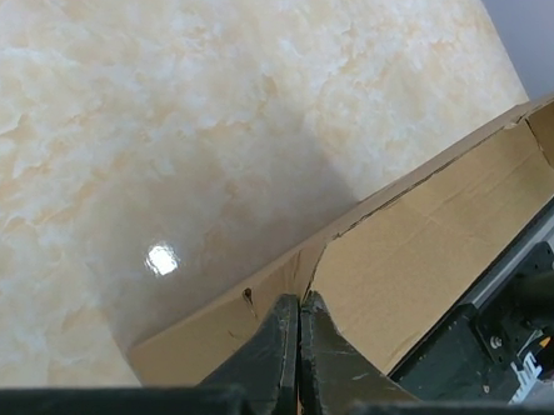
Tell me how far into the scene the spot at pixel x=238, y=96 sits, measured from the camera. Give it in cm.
43.3cm
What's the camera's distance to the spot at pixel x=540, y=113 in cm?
31.5cm
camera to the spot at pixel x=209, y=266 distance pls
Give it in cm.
37.6cm
